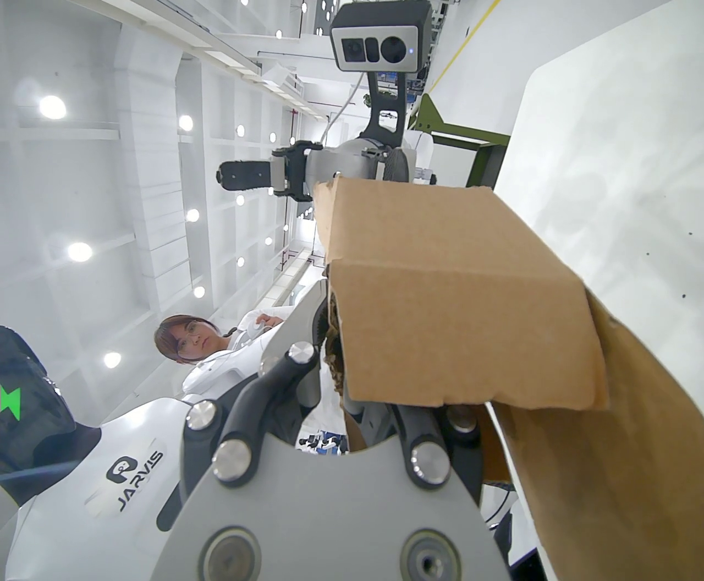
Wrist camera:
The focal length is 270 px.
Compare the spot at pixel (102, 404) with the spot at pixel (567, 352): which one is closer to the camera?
the spot at pixel (567, 352)
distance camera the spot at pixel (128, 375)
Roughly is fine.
13 feet
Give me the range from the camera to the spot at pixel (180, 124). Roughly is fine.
14 feet
